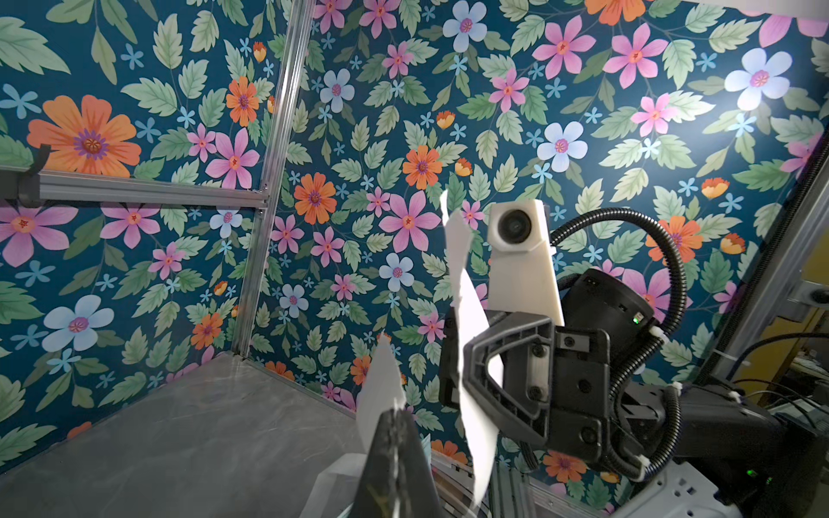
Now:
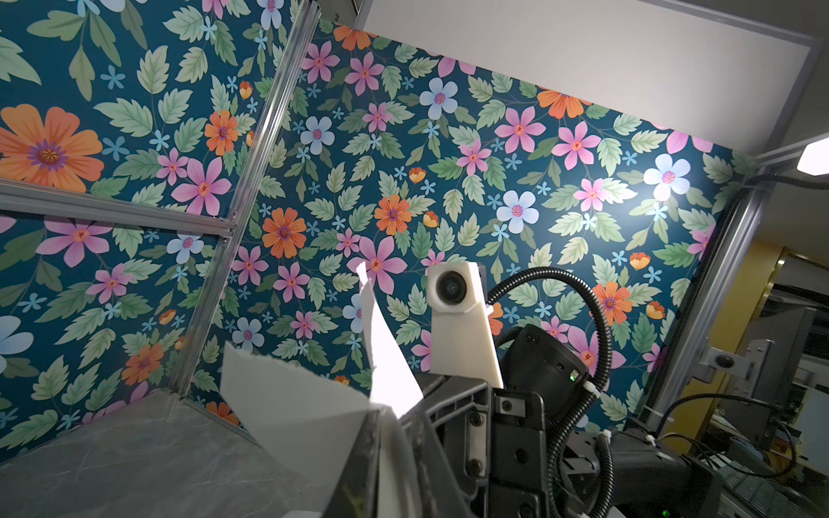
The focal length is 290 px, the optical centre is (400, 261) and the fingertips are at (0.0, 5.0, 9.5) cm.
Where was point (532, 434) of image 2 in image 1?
[596, 367]
